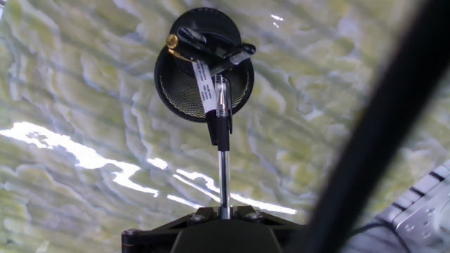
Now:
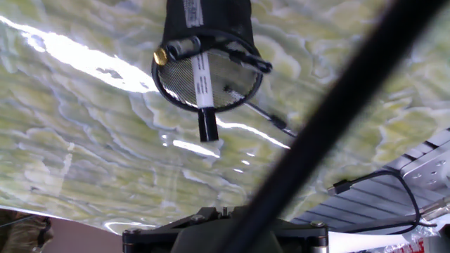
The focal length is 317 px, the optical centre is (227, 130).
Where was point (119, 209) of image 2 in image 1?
out of view
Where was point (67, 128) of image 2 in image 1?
[59, 164]
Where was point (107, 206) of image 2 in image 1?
out of view
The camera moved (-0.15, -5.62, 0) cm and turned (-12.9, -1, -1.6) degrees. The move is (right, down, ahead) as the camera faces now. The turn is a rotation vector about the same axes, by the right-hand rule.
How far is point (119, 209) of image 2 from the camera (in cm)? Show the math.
Match in image 1: out of view, so can't triangulate
Depth by eye ≈ 60.7 cm
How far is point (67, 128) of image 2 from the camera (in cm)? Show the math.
Match in image 1: (59, 164)
Lens distortion: small
With the camera's turn undone = (59, 164) rotated by (12.9, 1, 1.6) degrees = (66, 88)
Disparity in y = 88 − 128 = -40 px
Pixels from centre = 88 − 130 = -42 px
Depth = (focal length × move down − pixels from centre × move ahead) / disparity = (317 × (-5.62) − (-42) × 0) / (-40) = (-1781.54 − 0) / (-40) = -1781.54 / (-40) = 44.5 cm
